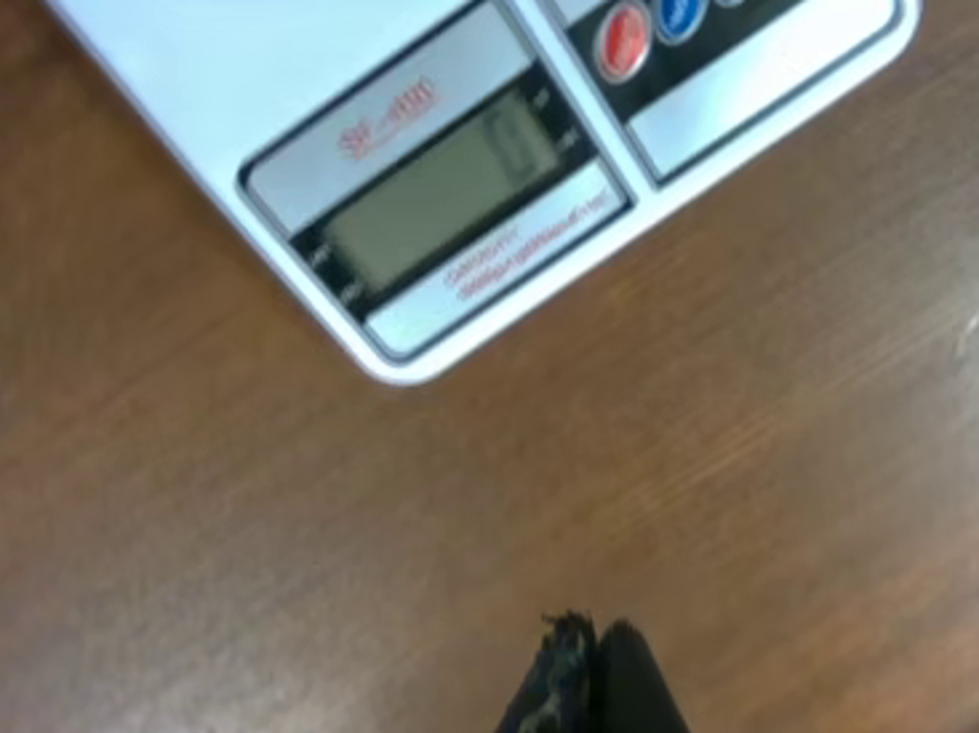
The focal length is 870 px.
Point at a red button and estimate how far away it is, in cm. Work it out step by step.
Position in the image: (625, 30)
Edge pixels: (622, 1), (622, 81)
Apparent size = 81 - 1 = 80 px
Physical size: about 1.6 cm
Distance from the camera = focal length * physical size / apparent size = 870 * 1.6 / 80 = 17.4 cm
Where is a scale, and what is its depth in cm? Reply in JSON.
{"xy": [454, 70], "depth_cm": 18.0}
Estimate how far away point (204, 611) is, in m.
0.231
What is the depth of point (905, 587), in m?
0.259
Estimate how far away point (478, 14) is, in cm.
17.7
